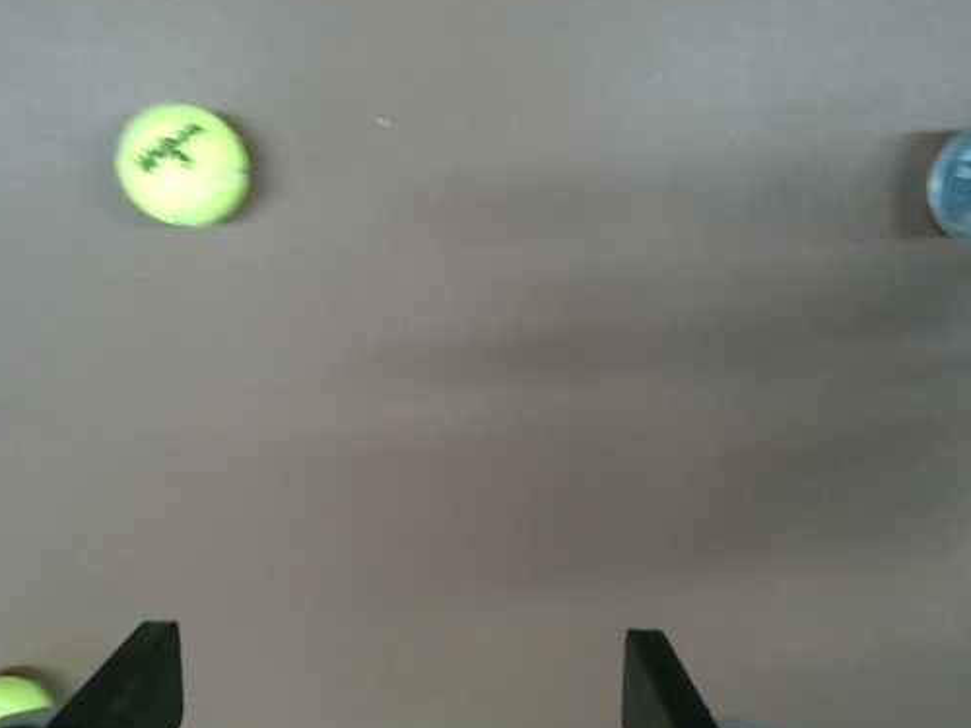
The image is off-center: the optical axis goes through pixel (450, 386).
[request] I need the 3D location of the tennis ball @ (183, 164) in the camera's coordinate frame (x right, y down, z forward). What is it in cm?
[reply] (-14.6, -12.2, 41.0)
